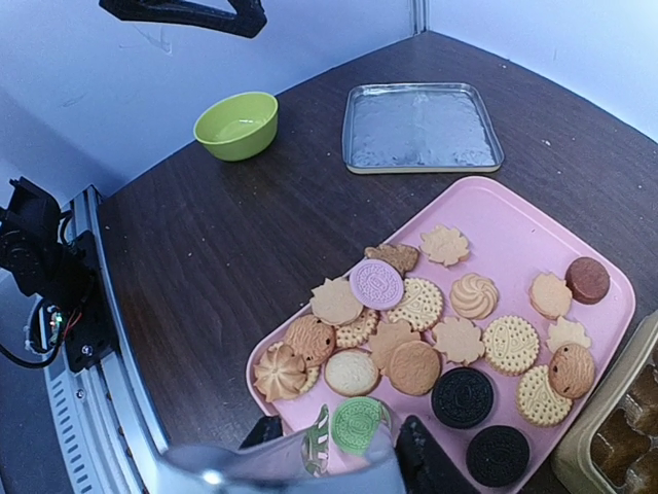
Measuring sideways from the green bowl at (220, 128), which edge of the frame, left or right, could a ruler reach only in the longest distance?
right
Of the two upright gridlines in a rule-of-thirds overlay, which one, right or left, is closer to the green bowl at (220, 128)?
left
